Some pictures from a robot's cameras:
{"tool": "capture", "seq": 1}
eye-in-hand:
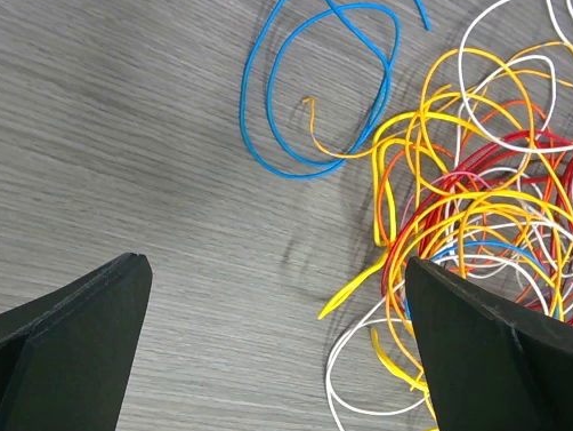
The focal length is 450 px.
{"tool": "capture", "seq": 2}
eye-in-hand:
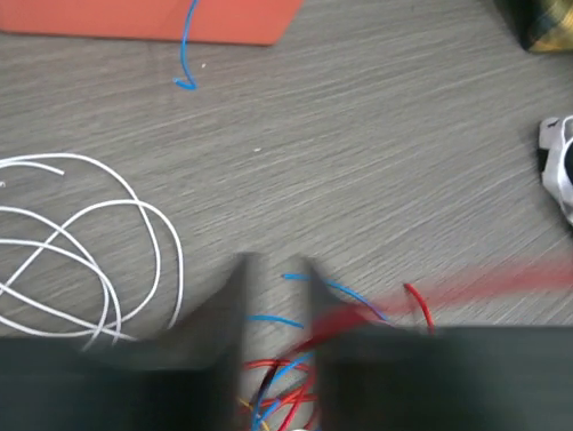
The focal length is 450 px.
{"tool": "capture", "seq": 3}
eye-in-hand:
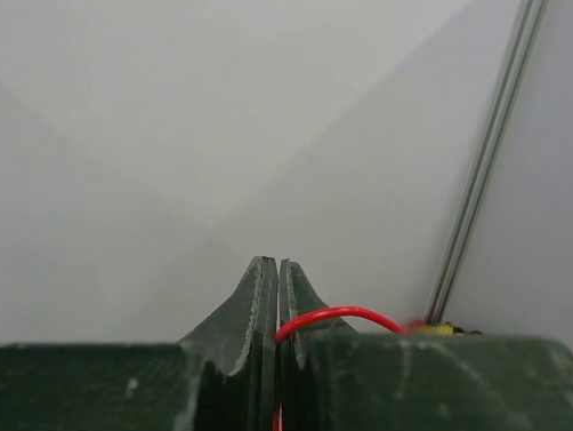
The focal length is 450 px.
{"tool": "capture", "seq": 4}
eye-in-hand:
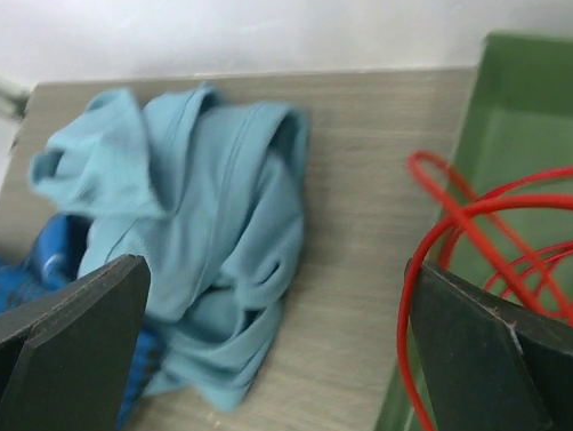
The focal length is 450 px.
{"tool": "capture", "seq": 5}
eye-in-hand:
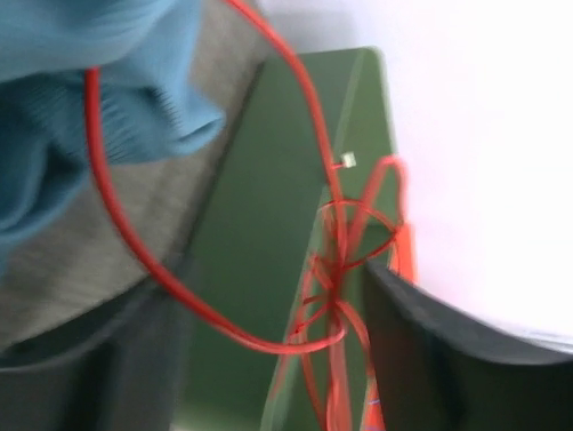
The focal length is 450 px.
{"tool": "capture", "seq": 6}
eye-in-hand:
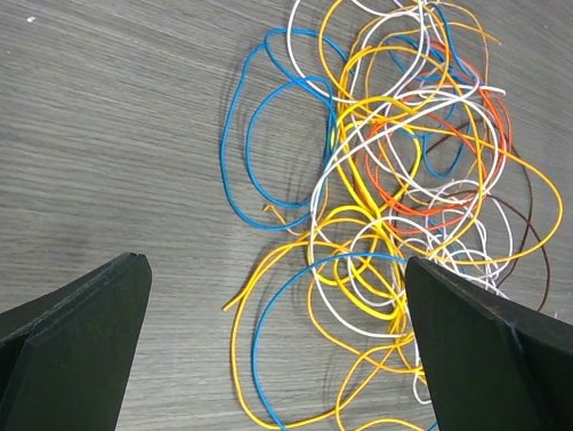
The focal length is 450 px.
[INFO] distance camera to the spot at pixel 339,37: 29.7 cm
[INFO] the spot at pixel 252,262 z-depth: 26.5 cm
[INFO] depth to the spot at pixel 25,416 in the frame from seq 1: 7.8 cm
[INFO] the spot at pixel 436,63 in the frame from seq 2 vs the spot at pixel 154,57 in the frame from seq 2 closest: The spot at pixel 154,57 in the frame from seq 2
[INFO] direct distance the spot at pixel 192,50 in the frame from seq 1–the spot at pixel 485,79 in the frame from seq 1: 16.4 cm
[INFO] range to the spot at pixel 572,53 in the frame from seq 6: 45.2 cm
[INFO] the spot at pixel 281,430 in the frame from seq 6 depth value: 27.6 cm
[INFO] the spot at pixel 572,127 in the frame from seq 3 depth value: 76.3 cm
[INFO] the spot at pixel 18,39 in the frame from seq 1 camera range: 17.8 cm
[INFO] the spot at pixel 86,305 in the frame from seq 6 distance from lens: 10.1 cm
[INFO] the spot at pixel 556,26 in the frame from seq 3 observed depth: 77.3 cm
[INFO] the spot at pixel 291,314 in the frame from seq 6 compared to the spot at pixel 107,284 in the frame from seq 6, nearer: The spot at pixel 107,284 in the frame from seq 6
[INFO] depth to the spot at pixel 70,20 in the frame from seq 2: 23.7 cm
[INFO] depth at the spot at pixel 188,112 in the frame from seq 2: 26.6 cm
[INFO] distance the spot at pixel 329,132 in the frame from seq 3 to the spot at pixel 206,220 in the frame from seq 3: 24.6 cm
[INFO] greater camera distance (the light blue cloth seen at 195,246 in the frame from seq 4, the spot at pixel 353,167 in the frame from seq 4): The spot at pixel 353,167 in the frame from seq 4
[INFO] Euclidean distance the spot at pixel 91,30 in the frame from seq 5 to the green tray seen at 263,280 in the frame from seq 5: 12.5 cm
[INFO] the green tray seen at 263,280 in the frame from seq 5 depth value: 17.9 cm
